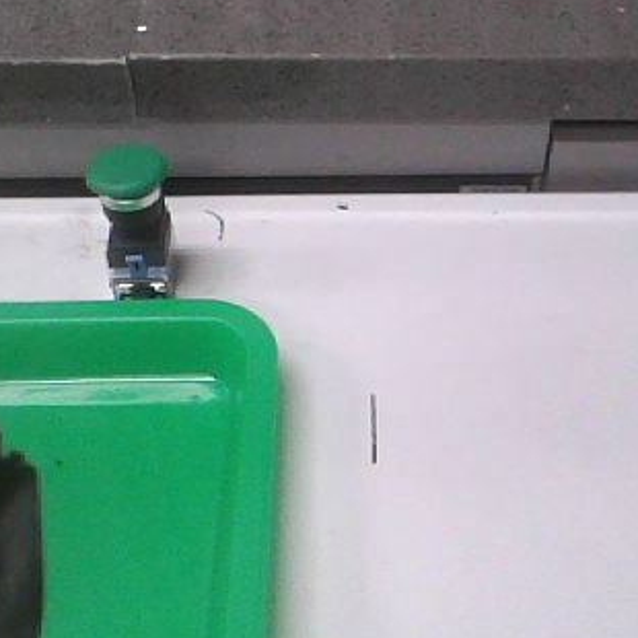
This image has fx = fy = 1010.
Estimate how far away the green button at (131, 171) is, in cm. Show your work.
Real span ≈ 3.7 cm
Opposite edges: (87, 171), (165, 171)
Span in pixels = 165 - 87 = 78 px
Depth = focal length * real span / span in pixels = 1010 * 3.7 / 78 = 47.9 cm
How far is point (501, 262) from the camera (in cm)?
53.6
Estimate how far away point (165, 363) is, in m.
0.471
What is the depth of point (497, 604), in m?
0.389
